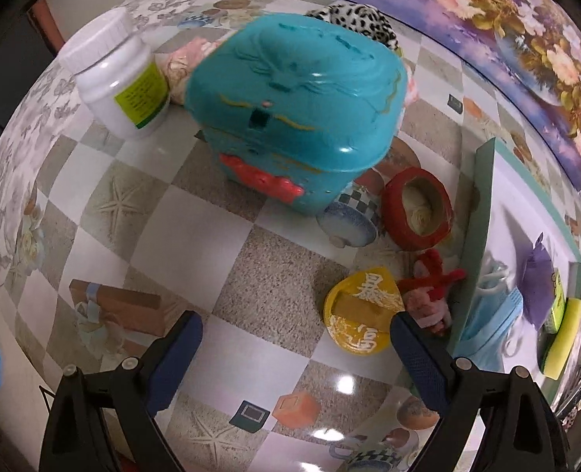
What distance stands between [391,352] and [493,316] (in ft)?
0.264

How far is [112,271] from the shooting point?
5.22 inches

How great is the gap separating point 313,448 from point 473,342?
13.4 cm

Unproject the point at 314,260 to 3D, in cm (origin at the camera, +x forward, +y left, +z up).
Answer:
(14.5, -1.5, -1.5)

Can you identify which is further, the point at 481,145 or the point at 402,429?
the point at 481,145

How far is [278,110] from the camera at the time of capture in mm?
66

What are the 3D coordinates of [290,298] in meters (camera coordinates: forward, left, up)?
(0.140, 0.000, -0.037)

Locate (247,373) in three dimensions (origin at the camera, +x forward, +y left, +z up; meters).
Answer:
(0.128, 0.027, -0.084)

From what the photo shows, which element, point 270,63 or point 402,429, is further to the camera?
point 402,429

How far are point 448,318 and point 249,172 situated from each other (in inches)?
5.86

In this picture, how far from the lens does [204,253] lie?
0.141m

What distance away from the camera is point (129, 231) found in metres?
0.139

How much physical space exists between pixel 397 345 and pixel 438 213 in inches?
4.02

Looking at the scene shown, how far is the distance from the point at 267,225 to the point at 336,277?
0.053 metres

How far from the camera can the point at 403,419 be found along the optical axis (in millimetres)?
127

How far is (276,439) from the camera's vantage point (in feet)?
0.393

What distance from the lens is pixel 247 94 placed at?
6.7cm

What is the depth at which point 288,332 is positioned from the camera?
13.5 cm

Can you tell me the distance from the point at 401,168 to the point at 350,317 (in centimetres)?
11.5

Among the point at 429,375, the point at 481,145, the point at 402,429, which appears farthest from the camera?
the point at 481,145

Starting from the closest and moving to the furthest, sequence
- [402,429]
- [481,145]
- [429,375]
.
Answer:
[429,375], [402,429], [481,145]

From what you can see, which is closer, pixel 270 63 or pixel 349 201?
pixel 270 63

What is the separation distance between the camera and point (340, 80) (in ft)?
0.226
